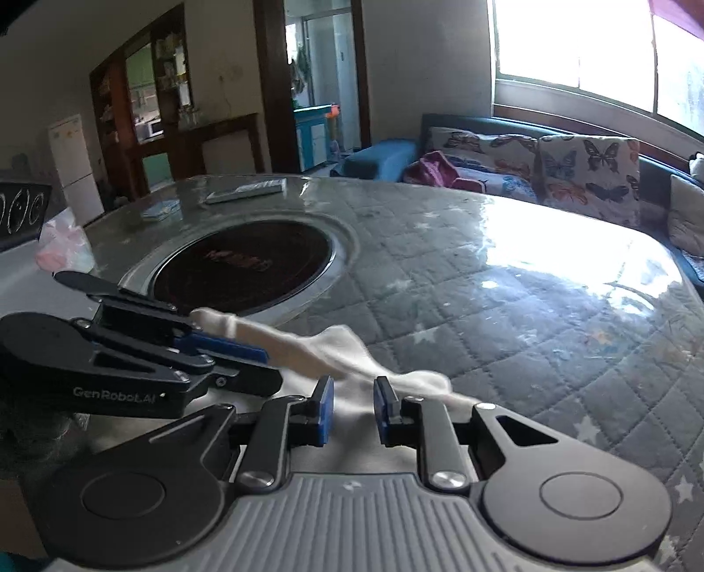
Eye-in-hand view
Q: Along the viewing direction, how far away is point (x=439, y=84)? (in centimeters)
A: 150.7
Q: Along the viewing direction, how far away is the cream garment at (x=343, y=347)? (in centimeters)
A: 21.7
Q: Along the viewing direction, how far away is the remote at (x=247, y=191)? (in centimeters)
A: 57.2
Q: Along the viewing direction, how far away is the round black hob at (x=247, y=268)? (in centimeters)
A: 36.5
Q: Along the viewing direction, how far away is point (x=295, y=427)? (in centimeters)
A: 8.9
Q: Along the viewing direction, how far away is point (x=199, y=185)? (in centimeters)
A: 71.9
